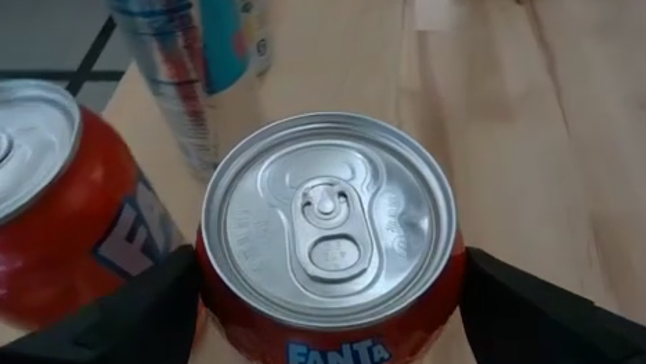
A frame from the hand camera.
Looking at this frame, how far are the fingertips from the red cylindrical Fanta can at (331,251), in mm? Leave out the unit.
21
